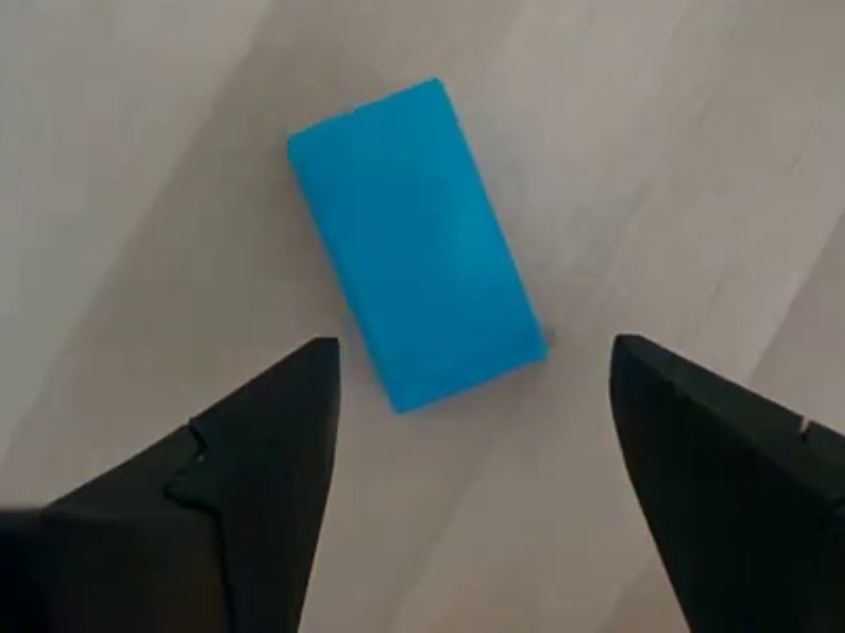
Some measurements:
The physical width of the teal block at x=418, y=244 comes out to 35 millimeters.
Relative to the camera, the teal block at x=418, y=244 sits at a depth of 140 millimeters.
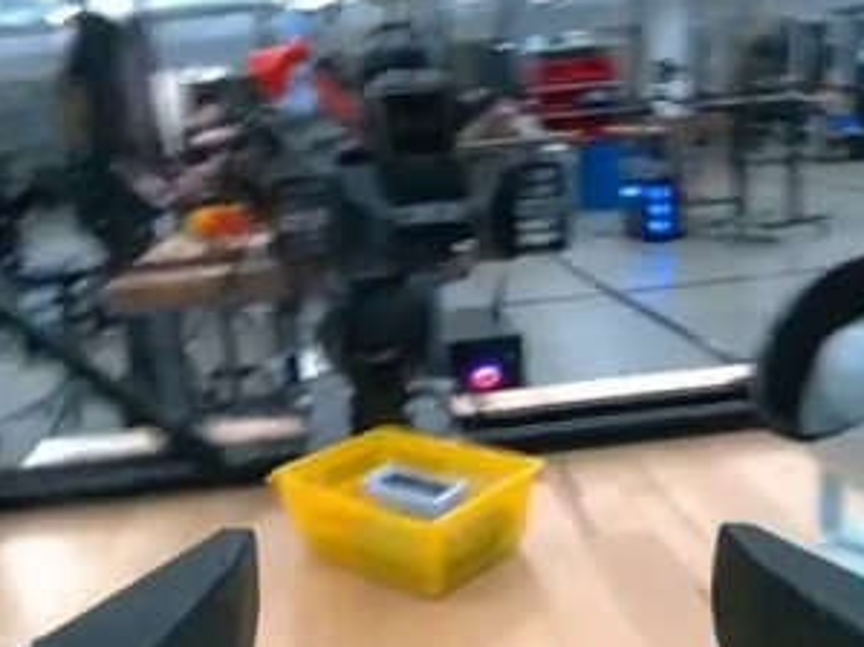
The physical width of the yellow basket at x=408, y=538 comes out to 171 millimeters.
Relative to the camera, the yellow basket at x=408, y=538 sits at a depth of 567 millimeters.
